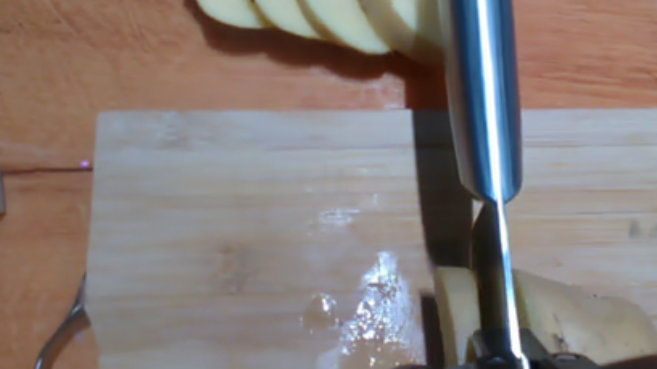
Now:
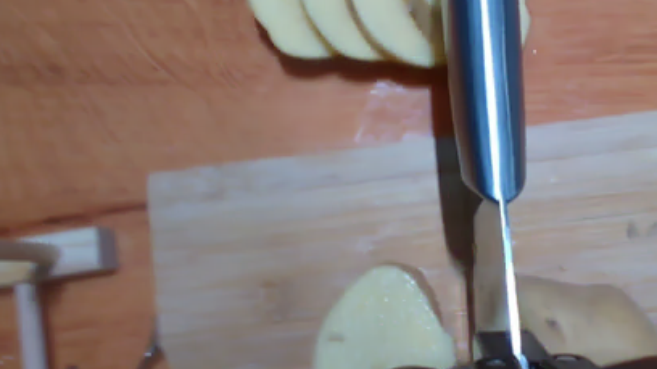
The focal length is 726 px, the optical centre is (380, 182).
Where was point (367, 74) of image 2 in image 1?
[300, 58]
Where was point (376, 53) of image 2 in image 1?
[314, 31]
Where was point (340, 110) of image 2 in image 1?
[265, 92]
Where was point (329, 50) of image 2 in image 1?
[262, 21]
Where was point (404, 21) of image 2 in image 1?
[349, 0]
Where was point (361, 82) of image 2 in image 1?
[292, 66]
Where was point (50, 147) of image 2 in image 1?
out of view
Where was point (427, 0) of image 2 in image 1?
out of view
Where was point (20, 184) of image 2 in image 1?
out of view
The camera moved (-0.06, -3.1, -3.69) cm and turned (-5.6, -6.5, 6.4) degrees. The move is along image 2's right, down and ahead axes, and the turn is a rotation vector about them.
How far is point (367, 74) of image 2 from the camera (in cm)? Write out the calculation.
In image 1: (300, 58)
Lens distortion: small
Without the rotation = (300, 58) rotated by (5.6, 6.5, -6.4) degrees = (364, -10)
Shift in y = -10 − 74 = -84 px
Pixels from centre = -10 − 182 = -192 px
Depth = (focal length × move down − pixels from centre × move ahead) / shift = (726 × (-3.1) − (-192) × (-3.69)) / (-84) = (-2250.6 − 708.48) / (-84) = -2959.08 / (-84) = 35.2 cm
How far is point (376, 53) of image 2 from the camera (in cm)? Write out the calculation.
In image 1: (314, 31)
Lens distortion: small
Without the rotation = (314, 31) rotated by (5.6, 6.5, -6.4) degrees = (375, -40)
Shift in y = -40 − 53 = -93 px
Pixels from centre = -40 − 182 = -222 px
Depth = (focal length × move down − pixels from centre × move ahead) / shift = (726 × (-3.1) − (-222) × (-3.69)) / (-93) = (-2250.6 − 819.18) / (-93) = -3069.78 / (-93) = 33.0 cm
